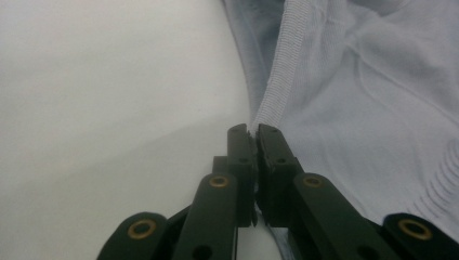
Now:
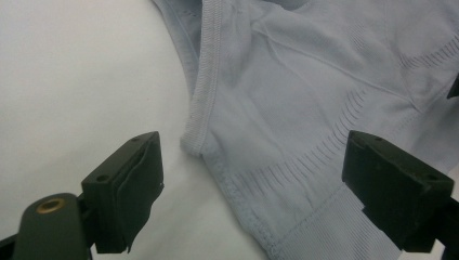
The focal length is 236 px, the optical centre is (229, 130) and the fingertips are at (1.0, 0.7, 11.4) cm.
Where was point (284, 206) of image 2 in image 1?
out of view
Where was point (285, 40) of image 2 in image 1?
[377, 63]
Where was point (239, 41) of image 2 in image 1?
[323, 62]
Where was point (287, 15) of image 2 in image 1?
[388, 30]
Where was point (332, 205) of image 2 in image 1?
out of view
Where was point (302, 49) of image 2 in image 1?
[394, 76]
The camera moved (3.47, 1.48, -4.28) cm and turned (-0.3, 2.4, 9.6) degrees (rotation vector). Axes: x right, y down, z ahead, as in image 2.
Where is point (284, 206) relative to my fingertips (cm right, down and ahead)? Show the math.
Match in image 1: out of view, so can't triangulate
Estimated depth ≈ 15.2 cm
Right of the camera = (x - centre x) × depth / focal length = (284 - 229) × 15.2 / 236 = 3.5 cm
Down from the camera = (y - centre y) × depth / focal length = (206 - 130) × 15.2 / 236 = 4.9 cm
From the fingertips = (right, down, depth) - fingertips = (3.5, 4.9, 15.2) - (1.0, 0.7, 11.4) = (2.5, 4.2, 3.8) cm
If I closed now, would that point be between the fingertips? no
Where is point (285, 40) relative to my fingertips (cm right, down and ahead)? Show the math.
Match in image 1: (377, 63)
Lens distortion: small
Corrected for the turn = (377, 63) rotated by (0.3, -2.4, -9.6) degrees = (351, 41)
Parallax in x = 351 - 285 = 66 px
Pixels from centre = 351 - 229 = 122 px
Depth = (focal length × move right - pixels from centre × move ahead) / parallax = (236 × 3.47 - 122 × (-4.28)) / 66 = (818.92 - (-522.16)) / 66 = 1341.08 / 66 = 20.3 cm
Right of the camera = (x - centre x) × depth / focal length = (285 - 229) × 20.3 / 236 = 4.8 cm
Down from the camera = (y - centre y) × depth / focal length = (40 - 130) × 20.3 / 236 = -7.7 cm
From the fingertips = (right, down, depth) - fingertips = (4.8, -7.7, 20.3) - (1.0, 0.7, 11.4) = (3.8, -8.4, 8.9) cm
If I closed now, would that point be between the fingertips? no
